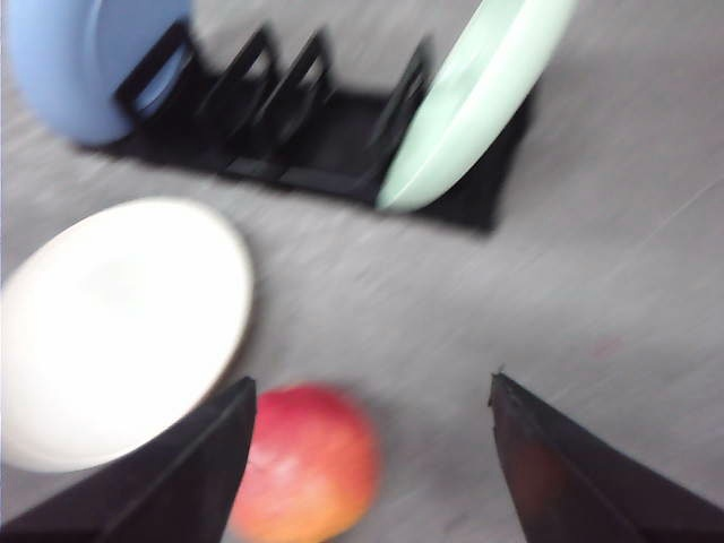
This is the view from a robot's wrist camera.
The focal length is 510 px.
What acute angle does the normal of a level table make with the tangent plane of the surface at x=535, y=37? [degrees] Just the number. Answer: 16
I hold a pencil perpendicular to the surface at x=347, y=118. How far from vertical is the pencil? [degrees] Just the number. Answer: 1
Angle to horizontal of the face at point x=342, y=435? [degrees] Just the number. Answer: 50
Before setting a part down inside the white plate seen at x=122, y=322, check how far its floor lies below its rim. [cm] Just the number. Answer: 2.1
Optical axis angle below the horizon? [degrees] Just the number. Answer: 57
